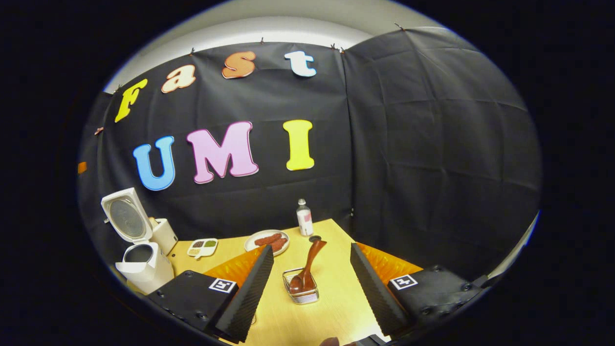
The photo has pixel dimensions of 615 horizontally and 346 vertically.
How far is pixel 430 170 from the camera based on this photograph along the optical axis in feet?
1.843

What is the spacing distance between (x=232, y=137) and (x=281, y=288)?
2.545ft

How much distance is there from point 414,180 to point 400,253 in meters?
0.506

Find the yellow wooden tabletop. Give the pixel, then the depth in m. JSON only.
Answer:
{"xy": [333, 286], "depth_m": 0.339}

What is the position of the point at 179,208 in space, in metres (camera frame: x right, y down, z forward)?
(-0.736, 0.223, 0.653)

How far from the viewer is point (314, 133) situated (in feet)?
2.849

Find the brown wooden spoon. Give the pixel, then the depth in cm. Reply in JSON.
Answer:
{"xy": [305, 273], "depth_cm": 31.6}

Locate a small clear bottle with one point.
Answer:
(304, 218)

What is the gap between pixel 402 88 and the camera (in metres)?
0.597

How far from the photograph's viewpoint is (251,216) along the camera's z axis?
31.49 inches

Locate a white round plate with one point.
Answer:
(252, 245)

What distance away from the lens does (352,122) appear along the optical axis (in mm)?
907

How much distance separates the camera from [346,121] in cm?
93.4

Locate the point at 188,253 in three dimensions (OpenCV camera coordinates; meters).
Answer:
(-0.561, 0.421, 0.479)

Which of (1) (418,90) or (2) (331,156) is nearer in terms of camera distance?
(1) (418,90)

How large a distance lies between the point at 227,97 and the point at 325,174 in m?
0.764

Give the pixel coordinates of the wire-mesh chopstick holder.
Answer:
[308,298]

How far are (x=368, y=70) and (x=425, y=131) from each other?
0.571 metres

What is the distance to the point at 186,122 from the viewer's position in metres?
0.619

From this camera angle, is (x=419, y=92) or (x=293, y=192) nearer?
(x=419, y=92)

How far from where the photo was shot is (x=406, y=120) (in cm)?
63.1
